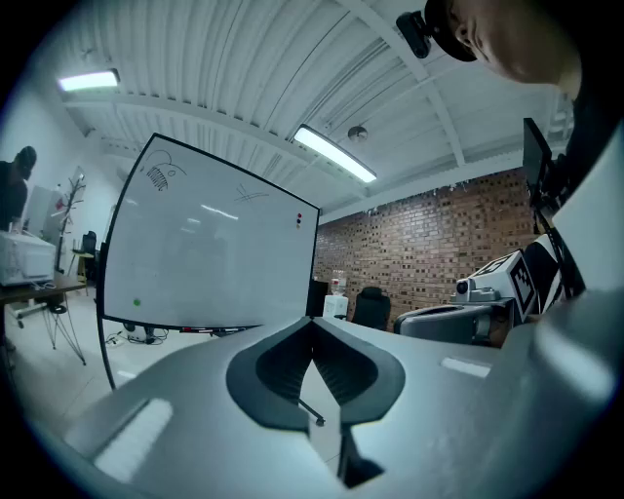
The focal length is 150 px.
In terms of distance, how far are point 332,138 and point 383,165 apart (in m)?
0.911

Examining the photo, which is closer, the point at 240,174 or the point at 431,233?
the point at 240,174

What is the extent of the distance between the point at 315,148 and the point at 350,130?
0.417m

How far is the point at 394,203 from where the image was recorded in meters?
2.169

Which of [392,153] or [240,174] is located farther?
[392,153]

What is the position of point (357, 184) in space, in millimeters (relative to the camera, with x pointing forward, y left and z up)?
(2583, -860, 1162)

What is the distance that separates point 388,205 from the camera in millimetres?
2254

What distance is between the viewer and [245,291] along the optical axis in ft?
2.463

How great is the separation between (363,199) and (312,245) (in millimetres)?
2123

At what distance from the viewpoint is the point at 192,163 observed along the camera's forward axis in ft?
1.858

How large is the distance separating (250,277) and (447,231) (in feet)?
7.159

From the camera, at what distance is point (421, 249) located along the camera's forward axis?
5.609 ft

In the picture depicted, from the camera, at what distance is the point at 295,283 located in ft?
3.260

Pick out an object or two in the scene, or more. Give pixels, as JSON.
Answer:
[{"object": "green magnet", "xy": [136, 303]}]

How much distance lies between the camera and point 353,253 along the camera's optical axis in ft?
8.787

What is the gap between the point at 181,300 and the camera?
527 millimetres

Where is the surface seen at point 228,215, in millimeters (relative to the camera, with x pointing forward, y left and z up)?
(709, 435, 161)
